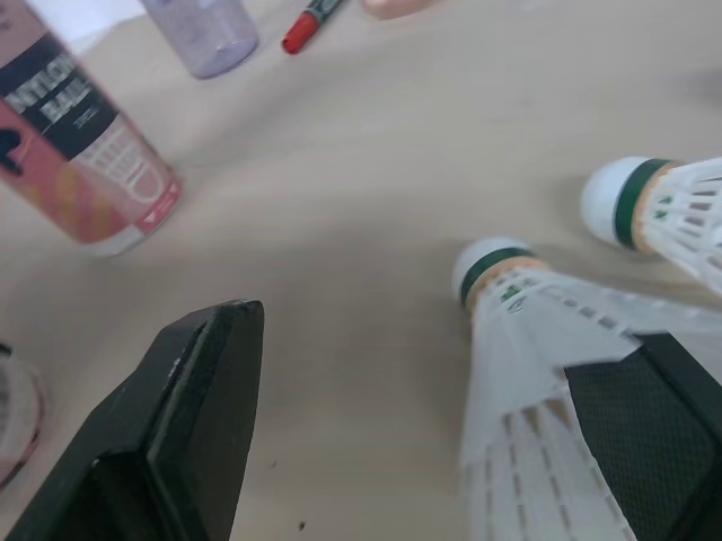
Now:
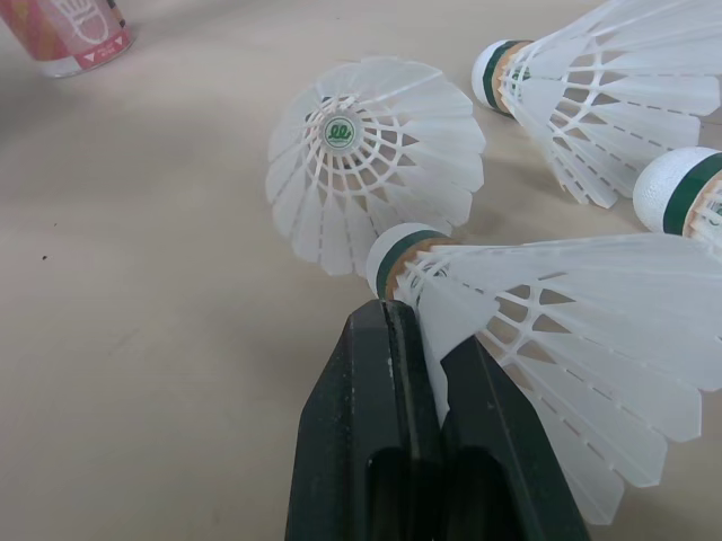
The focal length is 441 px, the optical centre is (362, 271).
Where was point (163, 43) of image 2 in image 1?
[221, 174]
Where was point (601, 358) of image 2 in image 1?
out of view
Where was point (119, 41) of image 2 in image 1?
[173, 189]
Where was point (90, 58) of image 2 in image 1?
[151, 218]
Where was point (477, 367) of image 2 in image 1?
on the gripper
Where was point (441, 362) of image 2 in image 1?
on the gripper
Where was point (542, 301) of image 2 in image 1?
moved
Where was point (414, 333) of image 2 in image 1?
on the gripper
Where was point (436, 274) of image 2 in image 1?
moved
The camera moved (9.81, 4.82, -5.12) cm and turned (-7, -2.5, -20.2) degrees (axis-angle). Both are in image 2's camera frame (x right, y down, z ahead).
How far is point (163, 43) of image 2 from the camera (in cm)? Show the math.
In image 1: (221, 174)
Lens distortion: small
Corrected for the turn = (221, 174) rotated by (7, 2.5, 20.2) degrees = (289, 77)
Disparity in x = 289 - 163 = 126 px
Pixels from centre = 289 - 362 = -73 px
Depth = (focal length × move right - pixels from centre × move ahead) / disparity = (441 × 9.81 - (-73) × (-5.12)) / 126 = (4326.21 - 373.76) / 126 = 3952.45 / 126 = 31.4 cm
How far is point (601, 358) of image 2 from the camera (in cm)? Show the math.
In image 1: out of view, so can't triangulate
Depth ≈ 8.5 cm
